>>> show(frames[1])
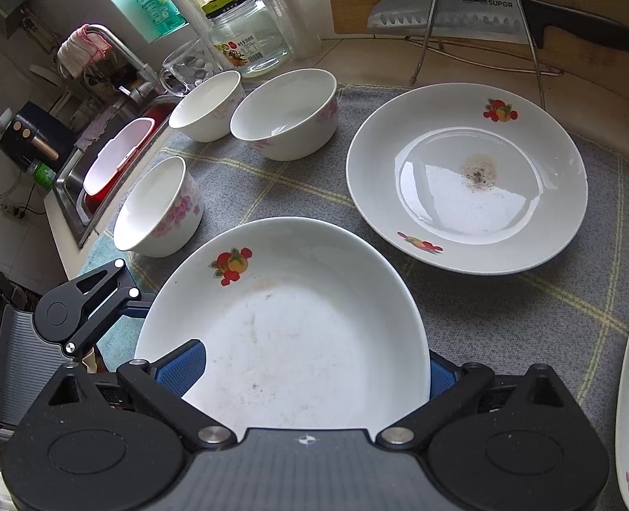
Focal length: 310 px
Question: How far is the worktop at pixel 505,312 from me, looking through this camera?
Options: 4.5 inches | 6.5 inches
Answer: 6.5 inches

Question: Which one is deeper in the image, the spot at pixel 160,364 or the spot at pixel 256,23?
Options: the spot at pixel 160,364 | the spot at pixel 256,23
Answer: the spot at pixel 256,23

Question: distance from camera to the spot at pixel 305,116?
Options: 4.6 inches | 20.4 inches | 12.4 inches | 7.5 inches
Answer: 12.4 inches

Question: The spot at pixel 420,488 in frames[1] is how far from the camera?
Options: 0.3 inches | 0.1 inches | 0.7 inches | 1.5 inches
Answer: 1.5 inches

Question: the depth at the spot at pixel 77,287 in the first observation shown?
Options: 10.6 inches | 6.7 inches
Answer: 6.7 inches

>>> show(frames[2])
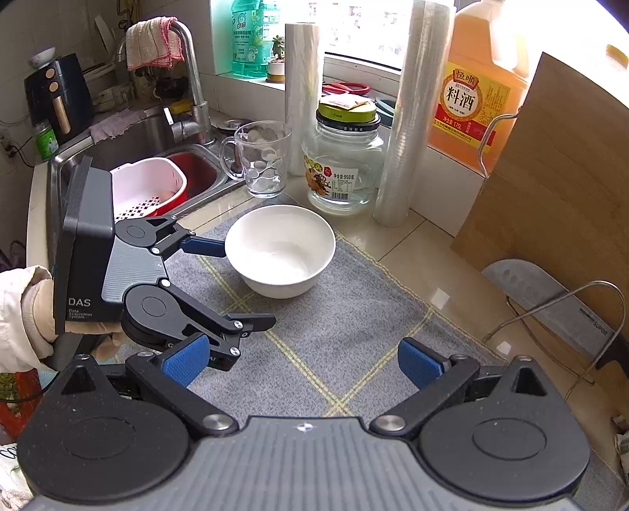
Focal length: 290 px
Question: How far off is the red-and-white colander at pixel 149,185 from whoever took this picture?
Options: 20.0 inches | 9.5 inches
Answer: 20.0 inches

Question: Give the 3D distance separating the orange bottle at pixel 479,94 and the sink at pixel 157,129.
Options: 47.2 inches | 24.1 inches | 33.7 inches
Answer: 33.7 inches

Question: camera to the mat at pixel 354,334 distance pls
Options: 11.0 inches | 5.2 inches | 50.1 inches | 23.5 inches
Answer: 11.0 inches

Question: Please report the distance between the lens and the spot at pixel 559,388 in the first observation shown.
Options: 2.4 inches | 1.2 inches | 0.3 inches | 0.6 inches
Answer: 2.4 inches

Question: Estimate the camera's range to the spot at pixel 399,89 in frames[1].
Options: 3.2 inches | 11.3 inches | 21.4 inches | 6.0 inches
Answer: 11.3 inches

